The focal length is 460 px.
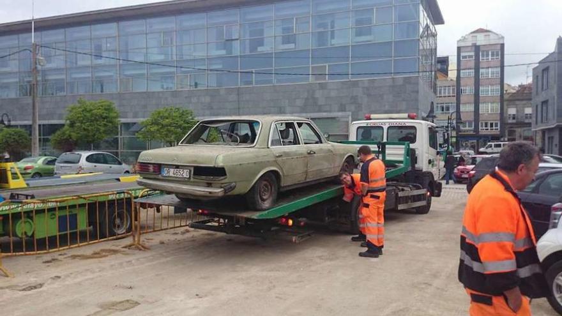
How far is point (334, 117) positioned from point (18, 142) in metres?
20.1

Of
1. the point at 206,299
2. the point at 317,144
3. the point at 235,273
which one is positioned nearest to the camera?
the point at 206,299

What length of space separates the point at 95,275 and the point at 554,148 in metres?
41.8

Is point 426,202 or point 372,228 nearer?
point 372,228

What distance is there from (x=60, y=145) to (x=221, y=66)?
11.4 metres

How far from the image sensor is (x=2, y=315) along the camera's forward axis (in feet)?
15.8

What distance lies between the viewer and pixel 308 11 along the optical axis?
28625 millimetres

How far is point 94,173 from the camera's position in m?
12.8

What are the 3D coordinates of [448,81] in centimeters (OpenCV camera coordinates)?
(2643, -1213, 7275)

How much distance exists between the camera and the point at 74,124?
2773cm

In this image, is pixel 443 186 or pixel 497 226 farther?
pixel 443 186

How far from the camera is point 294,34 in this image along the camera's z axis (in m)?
28.8

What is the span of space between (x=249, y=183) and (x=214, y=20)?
26.9 metres

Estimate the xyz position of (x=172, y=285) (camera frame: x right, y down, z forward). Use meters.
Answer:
(-1.38, 1.63, 5.88)

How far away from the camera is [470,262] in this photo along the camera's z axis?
110 inches

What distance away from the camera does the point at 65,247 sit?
25.8 feet

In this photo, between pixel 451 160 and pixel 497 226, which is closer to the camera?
pixel 497 226

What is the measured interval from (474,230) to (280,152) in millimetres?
4489

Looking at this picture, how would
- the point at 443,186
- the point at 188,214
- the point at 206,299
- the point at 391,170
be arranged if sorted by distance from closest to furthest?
the point at 206,299 < the point at 391,170 < the point at 188,214 < the point at 443,186

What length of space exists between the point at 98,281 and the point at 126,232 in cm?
312

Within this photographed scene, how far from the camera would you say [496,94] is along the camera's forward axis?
228ft

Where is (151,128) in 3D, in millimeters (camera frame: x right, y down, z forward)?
(-7109, -1607, 25141)

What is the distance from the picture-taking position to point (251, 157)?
6516mm
